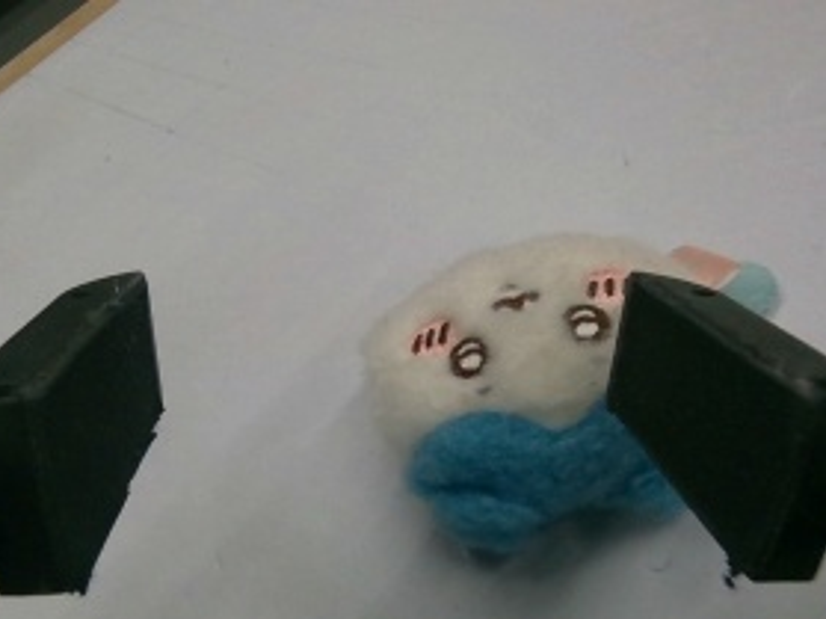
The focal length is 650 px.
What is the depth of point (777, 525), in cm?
7.5
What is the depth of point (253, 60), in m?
0.27
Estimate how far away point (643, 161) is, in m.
0.17
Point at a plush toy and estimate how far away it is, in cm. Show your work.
Pixel: (489, 353)
Edge pixels: (549, 238), (614, 512)
Span in the image = √((614 - 549)² + (512 - 238)²) = 282 px
Physical span ≈ 5.3 cm
Distance = focal length · physical span / span in the image = 650 · 5.3 / 282 = 12.2 cm
